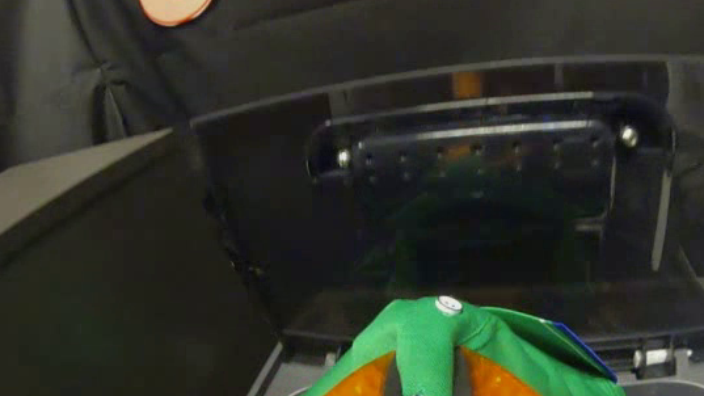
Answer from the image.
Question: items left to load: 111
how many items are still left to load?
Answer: 111 items

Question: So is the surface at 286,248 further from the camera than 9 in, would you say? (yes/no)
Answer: Yes

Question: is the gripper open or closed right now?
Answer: looks closed on something

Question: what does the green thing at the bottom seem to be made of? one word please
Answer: fabric

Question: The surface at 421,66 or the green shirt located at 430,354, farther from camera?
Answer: The surface at 421,66, by depth.

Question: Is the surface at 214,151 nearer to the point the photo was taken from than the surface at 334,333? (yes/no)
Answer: Yes

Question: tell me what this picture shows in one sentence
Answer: a gripper with orange fingers holds a piece of green cloth in front of a dark, see-through raised lid, with black material behind it.

